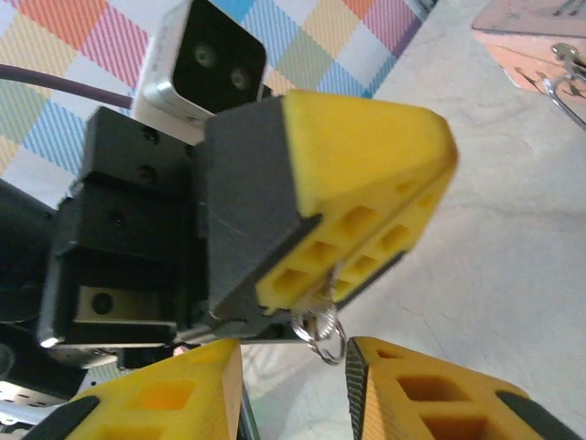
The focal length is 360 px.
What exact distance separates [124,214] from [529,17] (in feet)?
1.135

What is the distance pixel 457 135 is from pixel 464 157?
40 mm

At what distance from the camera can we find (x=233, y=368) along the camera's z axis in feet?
0.271

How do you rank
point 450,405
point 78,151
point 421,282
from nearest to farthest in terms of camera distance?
1. point 450,405
2. point 421,282
3. point 78,151

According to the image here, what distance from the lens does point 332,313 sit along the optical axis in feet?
0.337

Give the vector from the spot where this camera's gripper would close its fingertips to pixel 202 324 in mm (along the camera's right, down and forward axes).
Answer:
(-25, -7, 6)

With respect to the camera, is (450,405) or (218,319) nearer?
(450,405)

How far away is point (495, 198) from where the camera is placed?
33.2 cm

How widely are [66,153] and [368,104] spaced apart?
2.055 feet

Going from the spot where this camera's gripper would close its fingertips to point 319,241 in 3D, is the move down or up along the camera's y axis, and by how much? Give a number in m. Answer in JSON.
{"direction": "up", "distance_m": 0.030}

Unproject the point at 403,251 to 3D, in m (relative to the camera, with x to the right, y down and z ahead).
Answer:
(0.034, 0.009, 0.106)

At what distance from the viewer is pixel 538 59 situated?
0.967 ft

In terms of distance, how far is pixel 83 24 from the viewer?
54.3 centimetres

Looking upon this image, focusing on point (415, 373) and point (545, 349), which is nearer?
point (415, 373)

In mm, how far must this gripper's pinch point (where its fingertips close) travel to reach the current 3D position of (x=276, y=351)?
414

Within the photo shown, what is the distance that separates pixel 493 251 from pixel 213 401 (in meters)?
0.307

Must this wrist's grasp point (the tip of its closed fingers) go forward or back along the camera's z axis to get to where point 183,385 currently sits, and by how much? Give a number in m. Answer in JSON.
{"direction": "back", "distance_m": 0.022}

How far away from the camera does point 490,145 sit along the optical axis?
0.369 meters

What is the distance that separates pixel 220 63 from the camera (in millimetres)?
145

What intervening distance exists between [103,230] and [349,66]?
687mm

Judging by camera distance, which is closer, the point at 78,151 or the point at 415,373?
the point at 415,373

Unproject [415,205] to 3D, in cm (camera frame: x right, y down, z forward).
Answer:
(3.1, -0.4, 8.9)

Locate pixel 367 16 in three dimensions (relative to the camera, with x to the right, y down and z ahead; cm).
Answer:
(14.9, -38.7, 67.7)

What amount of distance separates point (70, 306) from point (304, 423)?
0.352 m

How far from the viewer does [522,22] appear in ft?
0.962

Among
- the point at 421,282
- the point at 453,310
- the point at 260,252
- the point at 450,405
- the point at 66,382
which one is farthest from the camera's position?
the point at 421,282

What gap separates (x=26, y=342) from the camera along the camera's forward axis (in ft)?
0.586
